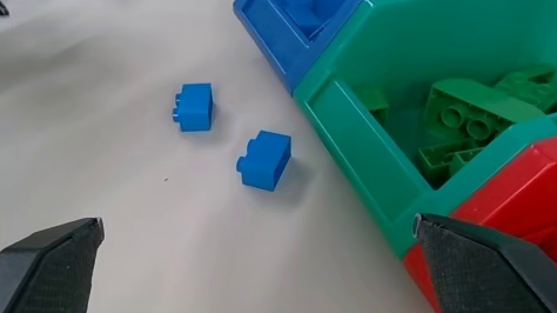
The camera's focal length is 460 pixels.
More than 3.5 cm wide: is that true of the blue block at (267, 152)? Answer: No.
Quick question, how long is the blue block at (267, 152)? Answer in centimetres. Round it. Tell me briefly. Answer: Along its longest axis, the blue block at (267, 152) measures 3 cm.
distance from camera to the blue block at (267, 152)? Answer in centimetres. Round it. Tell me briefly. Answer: The blue block at (267, 152) lies at roughly 25 cm from the camera.
